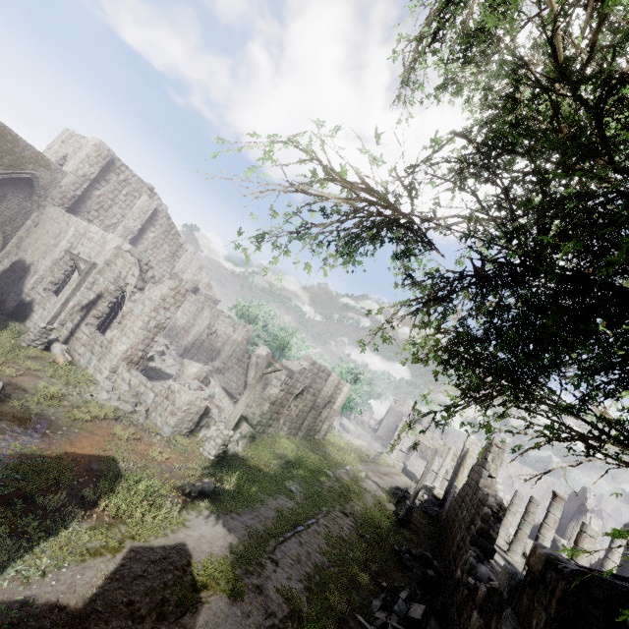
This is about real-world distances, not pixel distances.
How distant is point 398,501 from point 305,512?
13.0 metres

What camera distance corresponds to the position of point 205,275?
41719 mm

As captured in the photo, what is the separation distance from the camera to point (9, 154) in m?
19.7

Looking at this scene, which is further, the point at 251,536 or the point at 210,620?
the point at 251,536

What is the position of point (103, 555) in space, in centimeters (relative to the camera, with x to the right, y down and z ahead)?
(-399, 457, 595)

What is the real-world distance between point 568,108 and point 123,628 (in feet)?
27.9

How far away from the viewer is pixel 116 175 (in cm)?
2541

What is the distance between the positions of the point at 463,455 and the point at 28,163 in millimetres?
40668

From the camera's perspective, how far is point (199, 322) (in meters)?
32.1

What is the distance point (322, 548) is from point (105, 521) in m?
6.94

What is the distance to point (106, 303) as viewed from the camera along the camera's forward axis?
17141 millimetres

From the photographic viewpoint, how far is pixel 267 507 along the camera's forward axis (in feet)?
36.9

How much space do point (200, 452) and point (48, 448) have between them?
5484mm

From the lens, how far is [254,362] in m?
28.5

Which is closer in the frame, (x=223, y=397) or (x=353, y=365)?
(x=223, y=397)

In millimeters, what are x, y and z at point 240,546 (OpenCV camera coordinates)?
(-1987, 6224, 8422)

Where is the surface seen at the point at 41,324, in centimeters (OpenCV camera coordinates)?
(-1264, 48, 1458)

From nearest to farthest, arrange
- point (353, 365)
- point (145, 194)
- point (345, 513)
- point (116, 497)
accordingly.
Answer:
1. point (116, 497)
2. point (345, 513)
3. point (145, 194)
4. point (353, 365)

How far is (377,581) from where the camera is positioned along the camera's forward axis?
1091 cm

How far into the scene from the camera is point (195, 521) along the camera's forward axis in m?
8.37

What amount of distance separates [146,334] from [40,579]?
11.4 m

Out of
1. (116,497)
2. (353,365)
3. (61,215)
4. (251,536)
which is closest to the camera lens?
(116,497)
